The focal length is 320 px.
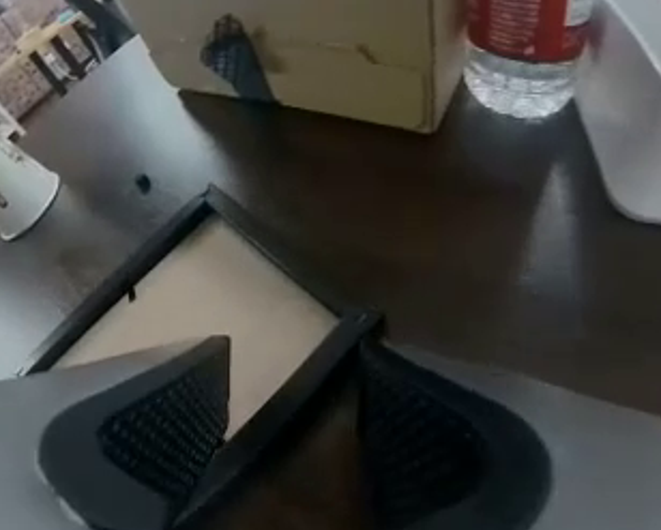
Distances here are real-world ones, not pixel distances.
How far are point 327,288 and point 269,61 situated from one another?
0.439ft

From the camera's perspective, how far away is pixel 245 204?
164 millimetres

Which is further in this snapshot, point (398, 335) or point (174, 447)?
point (398, 335)

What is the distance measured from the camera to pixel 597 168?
0.128 m

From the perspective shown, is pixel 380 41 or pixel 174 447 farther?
pixel 380 41

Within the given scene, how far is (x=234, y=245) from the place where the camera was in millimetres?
153

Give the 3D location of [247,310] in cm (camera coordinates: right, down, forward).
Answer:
(-3.5, 2.0, 13.7)

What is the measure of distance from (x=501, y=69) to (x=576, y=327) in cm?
11.8

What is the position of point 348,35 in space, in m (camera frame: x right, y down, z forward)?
(0.010, -0.103, 0.122)

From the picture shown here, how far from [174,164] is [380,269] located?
6.06 inches

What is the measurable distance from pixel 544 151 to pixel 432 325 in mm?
103

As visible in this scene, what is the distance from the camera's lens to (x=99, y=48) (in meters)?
0.917

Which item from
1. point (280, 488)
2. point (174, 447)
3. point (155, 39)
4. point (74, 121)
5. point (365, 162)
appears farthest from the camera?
point (74, 121)

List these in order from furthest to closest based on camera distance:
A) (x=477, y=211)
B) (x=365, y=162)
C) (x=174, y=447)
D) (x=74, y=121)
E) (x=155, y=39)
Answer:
(x=74, y=121)
(x=155, y=39)
(x=365, y=162)
(x=477, y=211)
(x=174, y=447)

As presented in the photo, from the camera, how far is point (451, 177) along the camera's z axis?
0.475 ft

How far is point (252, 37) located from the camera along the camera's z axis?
0.149 m

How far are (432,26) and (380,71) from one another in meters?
0.035

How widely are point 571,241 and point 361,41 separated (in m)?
0.125

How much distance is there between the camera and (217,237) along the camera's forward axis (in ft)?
0.518

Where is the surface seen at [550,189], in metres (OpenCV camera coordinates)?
(0.100, -0.029, 0.130)

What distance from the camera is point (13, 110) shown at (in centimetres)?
217.1

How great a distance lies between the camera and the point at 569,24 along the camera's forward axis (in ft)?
0.319
